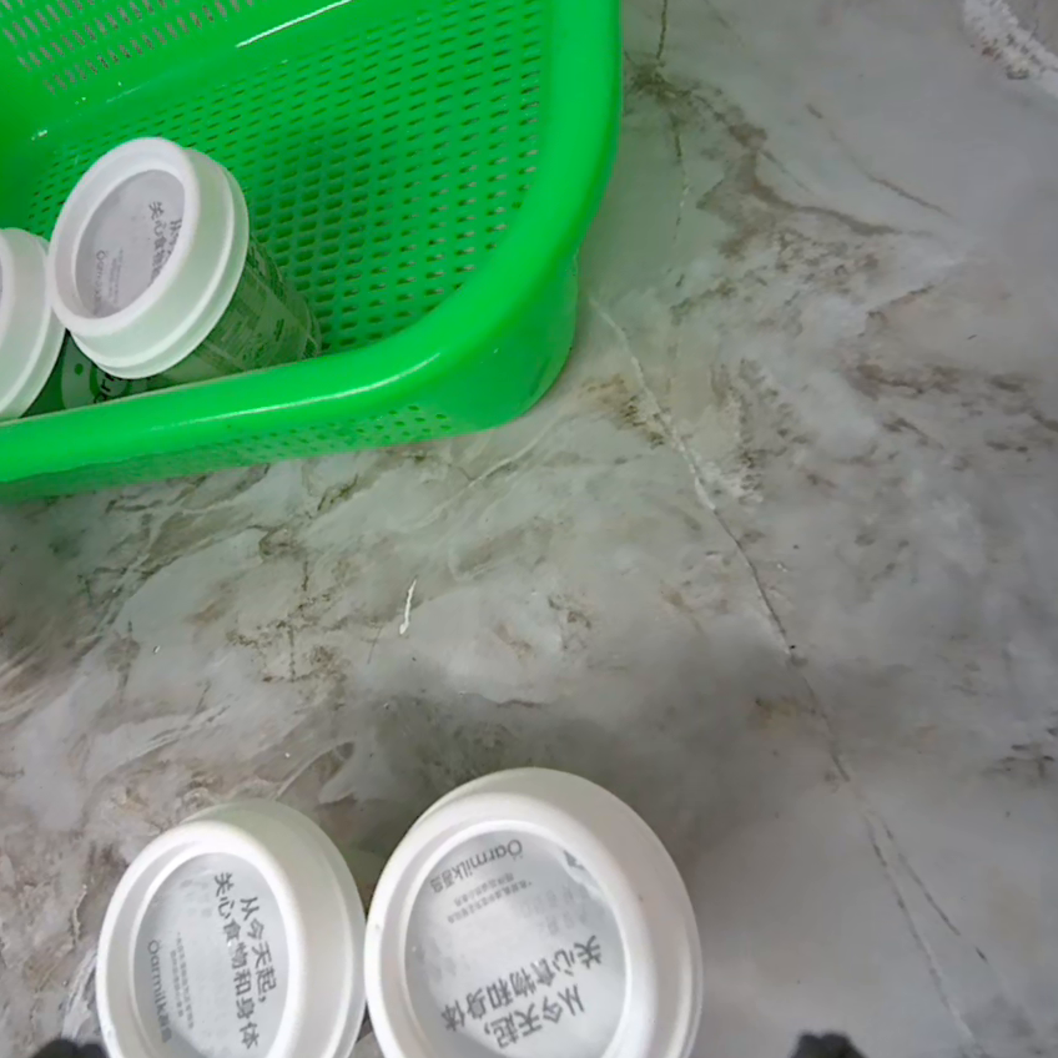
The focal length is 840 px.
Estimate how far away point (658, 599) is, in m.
0.25
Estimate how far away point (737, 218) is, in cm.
27.1
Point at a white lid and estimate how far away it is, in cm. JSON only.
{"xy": [528, 921], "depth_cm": 17.8}
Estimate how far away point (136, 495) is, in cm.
35.6
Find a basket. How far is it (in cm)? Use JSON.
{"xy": [354, 21], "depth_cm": 36.2}
